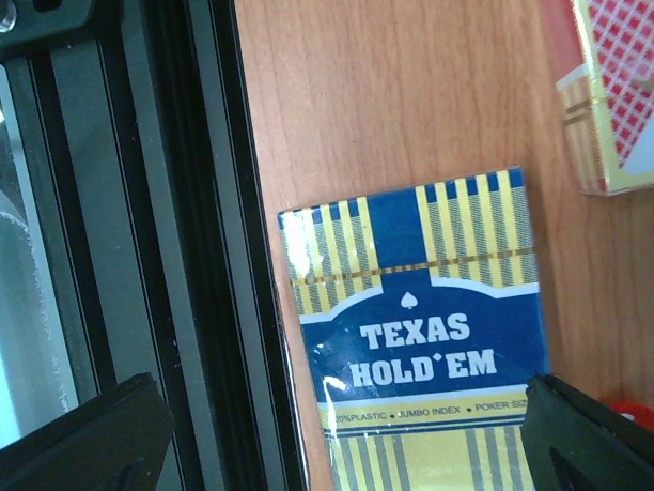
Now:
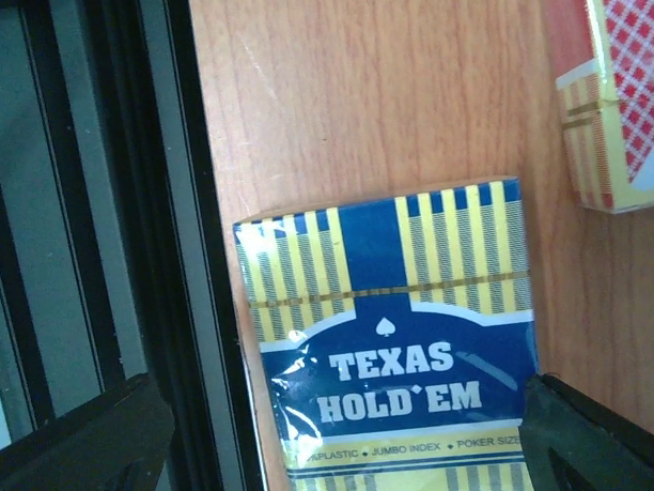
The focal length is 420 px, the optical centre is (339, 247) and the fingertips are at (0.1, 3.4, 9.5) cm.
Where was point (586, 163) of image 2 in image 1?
[583, 154]
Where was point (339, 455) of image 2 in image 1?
[369, 416]
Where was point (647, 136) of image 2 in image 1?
[633, 127]
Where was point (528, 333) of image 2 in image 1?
[535, 303]
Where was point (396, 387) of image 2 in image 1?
[419, 355]
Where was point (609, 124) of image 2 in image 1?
[600, 118]
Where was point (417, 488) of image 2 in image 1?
[439, 448]
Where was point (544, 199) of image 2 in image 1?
[549, 188]
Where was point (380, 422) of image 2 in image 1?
[406, 386]
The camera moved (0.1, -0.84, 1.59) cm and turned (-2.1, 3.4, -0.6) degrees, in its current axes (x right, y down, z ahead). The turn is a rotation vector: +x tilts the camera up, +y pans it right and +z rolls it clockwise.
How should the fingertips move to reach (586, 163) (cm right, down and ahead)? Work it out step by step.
Same point in image 1: (583, 154)
Lens distortion: small
Corrected for the turn = (583, 154) rotated by (2.1, -3.4, 0.6) degrees = (554, 143)
Parallax in x = 554 - 586 = -32 px
Pixels from centre = 554 - 339 = 215 px
Depth = (focal length * move right - pixels from centre * move ahead) / parallax = (420 * 0.1 - 215 * 1.59) / (-32) = (42 - 341.85) / (-32) = -299.85 / (-32) = 9.4 cm
Right of the camera = (x - centre x) * depth / focal length = (586 - 339) * 9.4 / 420 = 5.5 cm
Down from the camera = (y - centre y) * depth / focal length = (163 - 247) * 9.4 / 420 = -1.9 cm
Offset = (right, down, depth) - fingertips = (5.5, -1.9, 9.4) - (0.1, 3.4, 9.5) = (5.4, -5.3, -0.1) cm
If I closed now, would that point be between the fingertips? no
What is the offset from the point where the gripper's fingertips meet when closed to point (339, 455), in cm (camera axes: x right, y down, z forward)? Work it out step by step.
Same point in image 1: (369, 416)
Lens distortion: small
Corrected for the turn = (369, 416) rotated by (2.1, -3.4, 0.6) degrees = (342, 398)
Parallax in y = 398 - 455 = -57 px
Pixels from centre = 398 - 247 = 151 px
Depth = (focal length * move down - pixels from centre * move ahead) / parallax = (420 * (-0.84) - 151 * 1.59) / (-57) = (-352.8 - 240.09) / (-57) = -592.89 / (-57) = 10.4 cm
Right of the camera = (x - centre x) * depth / focal length = (339 - 339) * 10.4 / 420 = 0.0 cm
Down from the camera = (y - centre y) * depth / focal length = (455 - 247) * 10.4 / 420 = 5.2 cm
Offset = (right, down, depth) - fingertips = (0.0, 5.2, 10.4) - (0.1, 3.4, 9.5) = (-0.1, 1.8, 0.9) cm
If I closed now, would that point be between the fingertips? no
